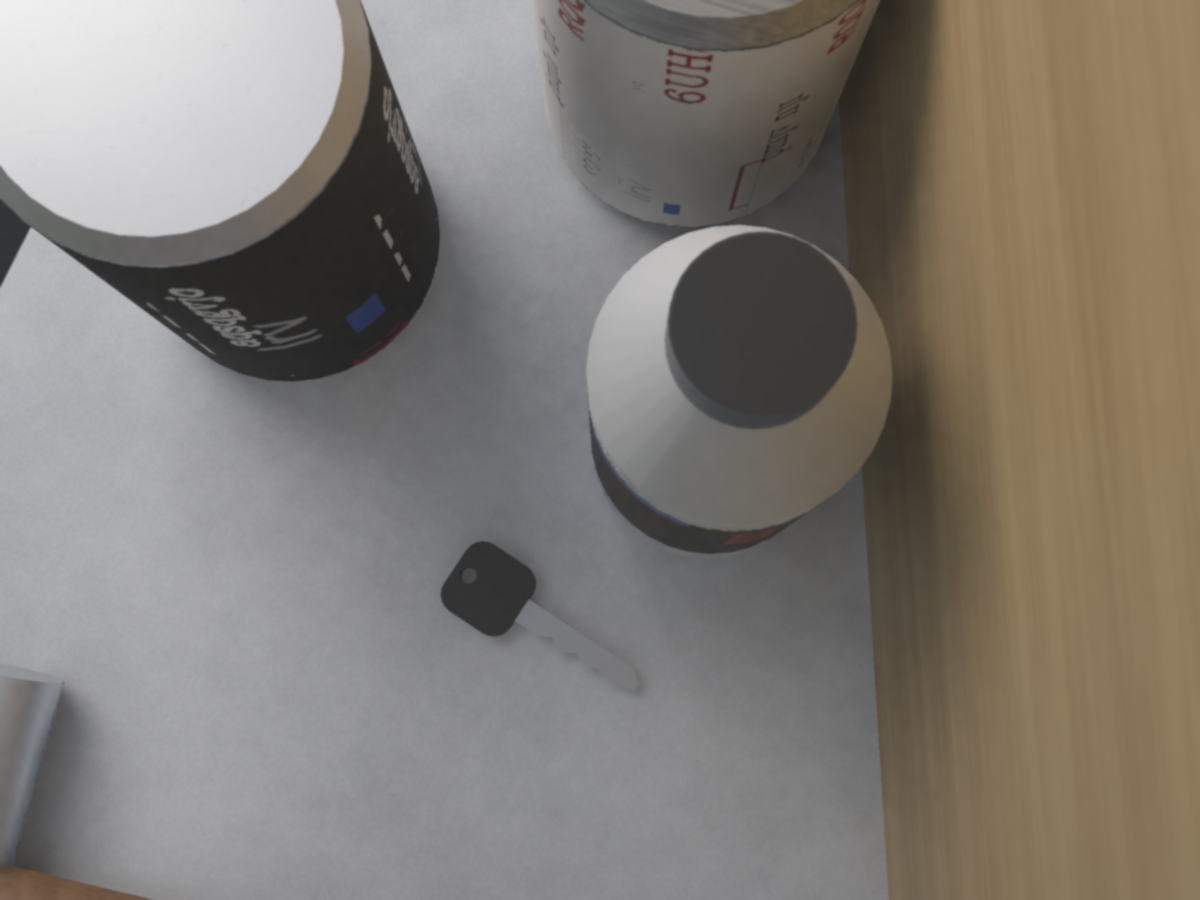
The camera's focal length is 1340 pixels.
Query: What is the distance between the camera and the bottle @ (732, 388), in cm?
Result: Approx. 21.1 cm
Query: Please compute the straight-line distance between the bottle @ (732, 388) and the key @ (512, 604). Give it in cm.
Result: Approx. 13.3 cm
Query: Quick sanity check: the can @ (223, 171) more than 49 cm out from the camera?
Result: Nope
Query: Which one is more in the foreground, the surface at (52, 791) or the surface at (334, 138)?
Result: The surface at (334, 138)
